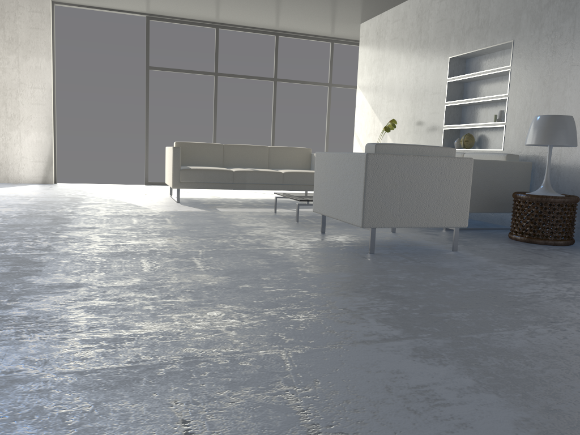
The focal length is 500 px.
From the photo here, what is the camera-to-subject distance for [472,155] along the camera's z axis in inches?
184

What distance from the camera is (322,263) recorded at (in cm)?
266

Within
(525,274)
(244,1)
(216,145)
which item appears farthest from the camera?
(244,1)

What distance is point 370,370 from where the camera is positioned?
4.43 ft

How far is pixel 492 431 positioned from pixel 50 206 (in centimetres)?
440

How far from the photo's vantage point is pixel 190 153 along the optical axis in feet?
19.3

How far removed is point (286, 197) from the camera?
4535 mm

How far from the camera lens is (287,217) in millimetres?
4547

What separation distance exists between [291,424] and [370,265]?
1.65 meters

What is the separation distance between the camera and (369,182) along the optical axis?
2906mm

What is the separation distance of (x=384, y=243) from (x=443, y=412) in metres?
2.27

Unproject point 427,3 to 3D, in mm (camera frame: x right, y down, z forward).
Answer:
(1578, -2463, 5770)

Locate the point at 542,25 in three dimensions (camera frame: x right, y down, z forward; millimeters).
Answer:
(2116, -1608, 4212)

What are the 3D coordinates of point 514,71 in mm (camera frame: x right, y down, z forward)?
(2014, -1308, 4505)

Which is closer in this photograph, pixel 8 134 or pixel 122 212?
pixel 122 212

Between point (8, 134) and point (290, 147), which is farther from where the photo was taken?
point (8, 134)

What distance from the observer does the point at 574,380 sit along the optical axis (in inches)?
52.9

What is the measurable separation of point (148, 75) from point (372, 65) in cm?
329

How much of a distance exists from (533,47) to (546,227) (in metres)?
1.70

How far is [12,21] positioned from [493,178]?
635 centimetres

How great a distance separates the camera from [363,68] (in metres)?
7.25

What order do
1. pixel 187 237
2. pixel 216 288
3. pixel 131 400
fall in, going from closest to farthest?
pixel 131 400 < pixel 216 288 < pixel 187 237

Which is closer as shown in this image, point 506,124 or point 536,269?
point 536,269
